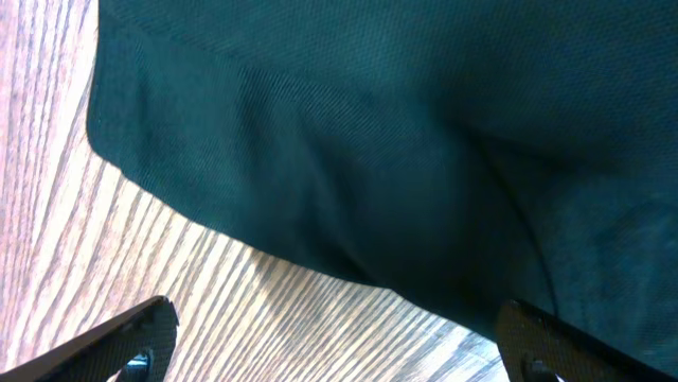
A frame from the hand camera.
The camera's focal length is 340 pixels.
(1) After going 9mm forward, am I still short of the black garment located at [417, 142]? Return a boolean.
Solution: True
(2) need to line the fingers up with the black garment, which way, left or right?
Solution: Right
